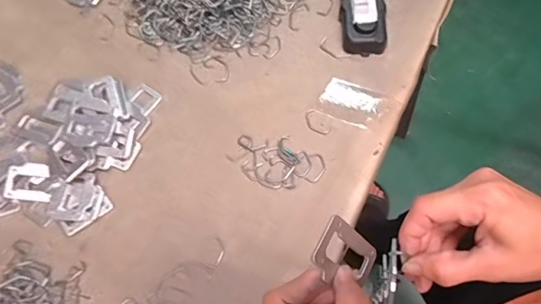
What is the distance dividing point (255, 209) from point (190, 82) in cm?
17.3

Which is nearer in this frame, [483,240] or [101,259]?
[483,240]

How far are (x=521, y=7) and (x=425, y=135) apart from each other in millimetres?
671

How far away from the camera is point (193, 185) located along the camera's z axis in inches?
18.11

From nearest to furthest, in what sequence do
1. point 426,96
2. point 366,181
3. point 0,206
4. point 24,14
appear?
point 366,181, point 0,206, point 24,14, point 426,96

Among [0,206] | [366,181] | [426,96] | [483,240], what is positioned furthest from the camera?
[426,96]

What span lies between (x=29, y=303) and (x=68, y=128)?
0.178 metres

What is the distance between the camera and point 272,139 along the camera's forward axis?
18.31 inches

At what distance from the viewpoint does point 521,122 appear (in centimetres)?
128.0

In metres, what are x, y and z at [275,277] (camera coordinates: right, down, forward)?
(0.005, 0.120, 0.406)

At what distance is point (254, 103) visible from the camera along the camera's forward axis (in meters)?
0.489

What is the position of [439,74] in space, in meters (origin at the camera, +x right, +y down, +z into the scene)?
(0.543, -0.250, 1.333)

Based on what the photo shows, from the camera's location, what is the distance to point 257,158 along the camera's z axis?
1.507 ft

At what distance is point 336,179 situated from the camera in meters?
0.436

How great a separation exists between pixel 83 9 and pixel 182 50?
145 mm

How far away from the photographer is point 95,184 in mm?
473

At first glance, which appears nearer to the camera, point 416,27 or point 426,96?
point 416,27

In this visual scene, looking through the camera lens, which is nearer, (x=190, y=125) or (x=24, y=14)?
(x=190, y=125)

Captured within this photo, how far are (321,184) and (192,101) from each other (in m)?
0.177

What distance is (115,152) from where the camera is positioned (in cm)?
47.9

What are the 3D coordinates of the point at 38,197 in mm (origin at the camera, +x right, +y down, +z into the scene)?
(-233, 48, 479)

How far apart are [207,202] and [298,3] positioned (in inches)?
10.43

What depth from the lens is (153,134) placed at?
491mm
